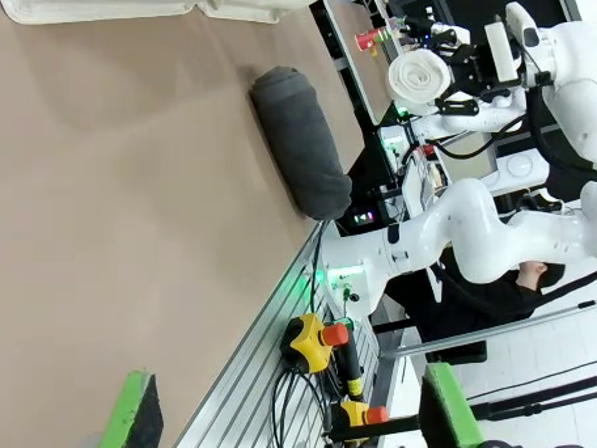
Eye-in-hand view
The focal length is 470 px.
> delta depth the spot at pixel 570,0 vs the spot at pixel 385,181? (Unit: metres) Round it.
~1.5 metres.
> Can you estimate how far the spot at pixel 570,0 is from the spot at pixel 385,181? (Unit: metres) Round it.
~3.2 metres.
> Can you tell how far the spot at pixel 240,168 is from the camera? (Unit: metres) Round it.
~0.5 metres.
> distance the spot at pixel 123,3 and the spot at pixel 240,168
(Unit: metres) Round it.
~0.2 metres.
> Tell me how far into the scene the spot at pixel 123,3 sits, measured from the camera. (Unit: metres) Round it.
~0.4 metres.
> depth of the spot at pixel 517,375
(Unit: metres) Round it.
~2.6 metres.
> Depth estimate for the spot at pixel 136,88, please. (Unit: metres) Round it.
~0.4 metres.
